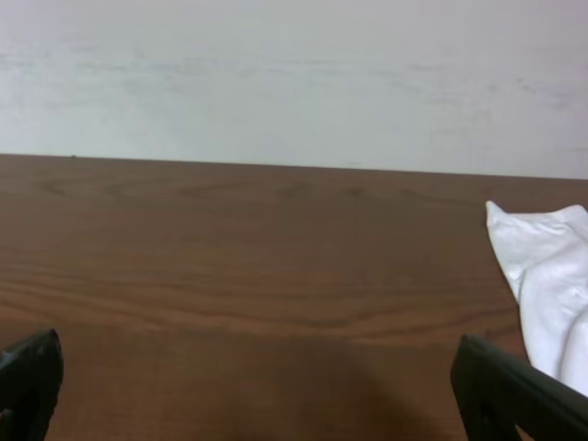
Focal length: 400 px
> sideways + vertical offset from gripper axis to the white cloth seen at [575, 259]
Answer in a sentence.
Move 12.4 inches right and 5.0 inches down.
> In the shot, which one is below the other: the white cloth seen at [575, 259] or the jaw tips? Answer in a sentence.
In the shot, the jaw tips are below the white cloth seen at [575, 259].
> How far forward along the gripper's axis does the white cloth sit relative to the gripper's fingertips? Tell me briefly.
Approximately 10.7 inches.
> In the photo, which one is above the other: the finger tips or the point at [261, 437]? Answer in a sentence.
The finger tips appear above the point at [261, 437] in the photo.
